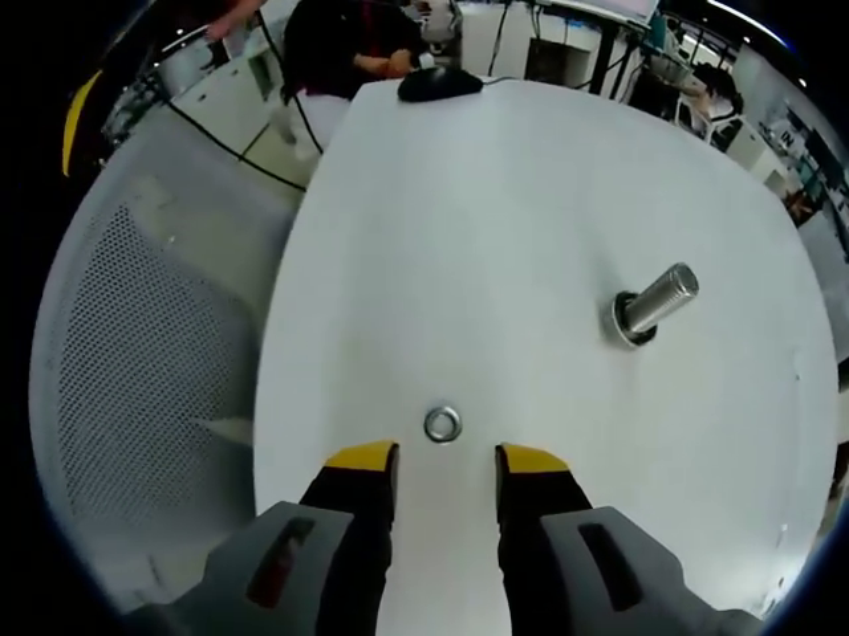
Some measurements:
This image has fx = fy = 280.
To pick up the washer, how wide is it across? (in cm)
1.9
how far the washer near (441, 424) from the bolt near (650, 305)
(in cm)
12.1
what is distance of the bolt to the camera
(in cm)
10.9
